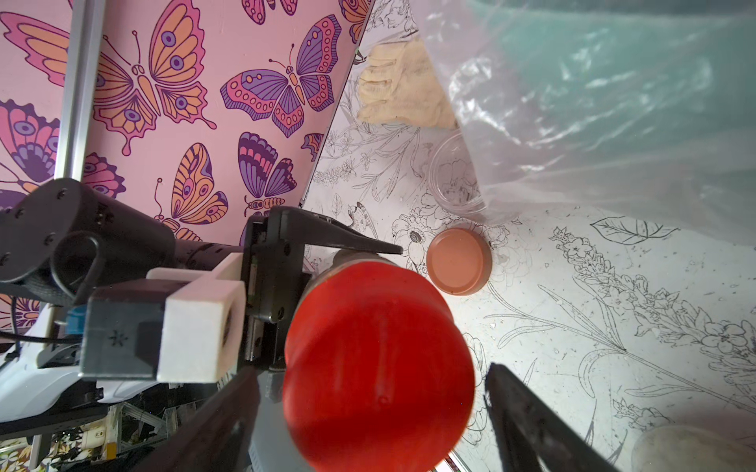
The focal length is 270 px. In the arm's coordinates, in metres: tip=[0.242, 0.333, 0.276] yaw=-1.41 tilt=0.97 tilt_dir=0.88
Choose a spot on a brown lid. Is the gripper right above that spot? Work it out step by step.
Brown lid: pixel (458, 261)
Spot straight below the gripper: (373, 383)
Gap right in the image ≈ -0.087 m (measured parallel to the ground, though from here the point appears right of the landing spot)
Gap up in the image ≈ 0.066 m
Image right, in the arm's axes = (cos(yaw), sin(yaw)) = (cos(-1.41), sin(-1.41)) = (0.160, -0.987)
Image up, in the arm's axes = (-sin(yaw), cos(yaw)) = (0.987, 0.160)
Move = gap right × image right + gap up × image up = -0.087 × (0.160, -0.987) + 0.066 × (0.987, 0.160) = (0.051, 0.096) m
New position = tip + move = (0.242, 0.333) + (0.051, 0.096) = (0.293, 0.429) m
Length of the move = √(0.051² + 0.096²) = 0.109 m
Lined up (within 0.02 m)? 0.109 ≥ 0.02, so no
